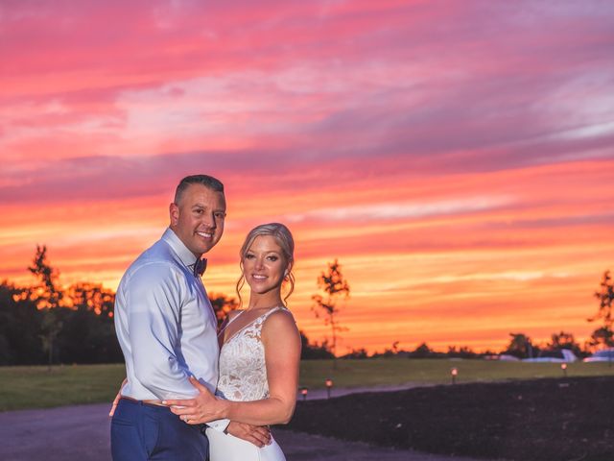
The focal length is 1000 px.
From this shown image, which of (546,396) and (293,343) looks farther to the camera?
(546,396)

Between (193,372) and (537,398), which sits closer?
(193,372)

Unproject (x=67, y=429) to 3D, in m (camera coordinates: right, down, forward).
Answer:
(-4.52, 3.76, 18.95)

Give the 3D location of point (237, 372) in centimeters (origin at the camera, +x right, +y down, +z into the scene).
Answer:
(-38, 77, 547)

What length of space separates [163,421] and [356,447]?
11.3 metres

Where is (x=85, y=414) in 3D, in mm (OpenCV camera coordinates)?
(-4967, 4127, 22547)

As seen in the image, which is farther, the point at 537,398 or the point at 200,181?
the point at 537,398

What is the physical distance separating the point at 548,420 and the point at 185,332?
44.3ft

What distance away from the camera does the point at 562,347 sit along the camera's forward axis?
68062mm

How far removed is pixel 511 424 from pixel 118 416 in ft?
42.6

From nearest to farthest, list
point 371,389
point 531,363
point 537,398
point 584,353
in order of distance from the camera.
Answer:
point 537,398 < point 371,389 < point 531,363 < point 584,353

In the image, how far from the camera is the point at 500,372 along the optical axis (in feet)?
139

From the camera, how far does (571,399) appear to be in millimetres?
20781

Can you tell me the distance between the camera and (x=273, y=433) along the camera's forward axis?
18297mm

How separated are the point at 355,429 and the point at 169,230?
41.4ft

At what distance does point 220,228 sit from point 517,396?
58.1ft

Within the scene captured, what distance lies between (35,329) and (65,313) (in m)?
1.95

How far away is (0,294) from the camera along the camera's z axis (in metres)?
61.9

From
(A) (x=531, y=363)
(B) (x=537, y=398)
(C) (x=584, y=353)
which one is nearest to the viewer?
(B) (x=537, y=398)

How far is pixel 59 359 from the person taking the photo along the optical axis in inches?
2323

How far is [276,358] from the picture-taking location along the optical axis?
5344mm

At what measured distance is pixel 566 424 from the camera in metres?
16.7

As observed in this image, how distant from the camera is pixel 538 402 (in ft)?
67.1
